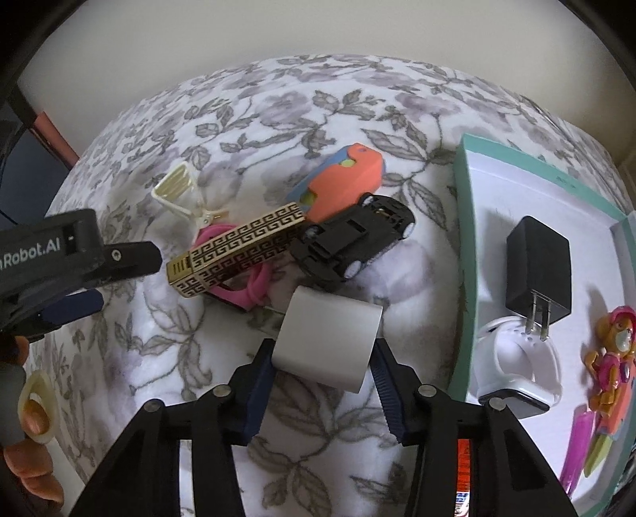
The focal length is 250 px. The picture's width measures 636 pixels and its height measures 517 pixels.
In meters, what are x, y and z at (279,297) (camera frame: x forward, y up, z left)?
(0.142, -0.010, 0.025)

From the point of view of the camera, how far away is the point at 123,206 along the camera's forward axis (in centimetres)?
20.6

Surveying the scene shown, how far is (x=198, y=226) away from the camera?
0.15 m

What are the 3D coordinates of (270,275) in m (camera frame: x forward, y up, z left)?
(0.139, 0.003, 0.030)

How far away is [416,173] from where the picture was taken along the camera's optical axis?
0.16 m

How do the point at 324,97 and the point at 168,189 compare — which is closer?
the point at 168,189

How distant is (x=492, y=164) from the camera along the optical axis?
14.4 centimetres

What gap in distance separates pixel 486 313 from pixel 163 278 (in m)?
0.22

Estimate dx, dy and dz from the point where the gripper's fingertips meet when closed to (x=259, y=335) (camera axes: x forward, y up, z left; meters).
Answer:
(0.006, 0.005, 0.037)

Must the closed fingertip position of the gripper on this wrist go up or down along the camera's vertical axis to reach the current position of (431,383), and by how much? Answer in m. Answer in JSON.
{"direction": "down", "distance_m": 0.019}

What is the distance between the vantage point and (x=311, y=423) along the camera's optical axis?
115 mm

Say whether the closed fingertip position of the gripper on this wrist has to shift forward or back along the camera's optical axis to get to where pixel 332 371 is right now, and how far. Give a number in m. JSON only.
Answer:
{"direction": "back", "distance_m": 0.031}

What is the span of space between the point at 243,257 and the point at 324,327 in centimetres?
5.6

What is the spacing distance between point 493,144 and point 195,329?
25.0 cm

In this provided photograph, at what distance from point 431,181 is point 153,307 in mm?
227

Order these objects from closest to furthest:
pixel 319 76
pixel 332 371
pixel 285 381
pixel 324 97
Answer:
pixel 332 371
pixel 285 381
pixel 324 97
pixel 319 76

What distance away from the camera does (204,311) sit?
0.477ft

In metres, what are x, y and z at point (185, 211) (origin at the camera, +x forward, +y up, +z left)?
(0.129, 0.042, 0.084)

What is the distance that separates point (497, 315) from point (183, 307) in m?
0.20

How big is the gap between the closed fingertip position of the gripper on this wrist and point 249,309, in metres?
0.05

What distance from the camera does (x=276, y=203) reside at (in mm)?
166

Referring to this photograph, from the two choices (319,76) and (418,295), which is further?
(319,76)

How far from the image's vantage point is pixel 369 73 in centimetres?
22.8

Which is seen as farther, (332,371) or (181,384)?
(181,384)

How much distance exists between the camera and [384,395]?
0.295ft

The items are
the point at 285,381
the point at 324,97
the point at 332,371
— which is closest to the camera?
the point at 332,371

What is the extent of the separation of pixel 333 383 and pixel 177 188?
0.14 metres
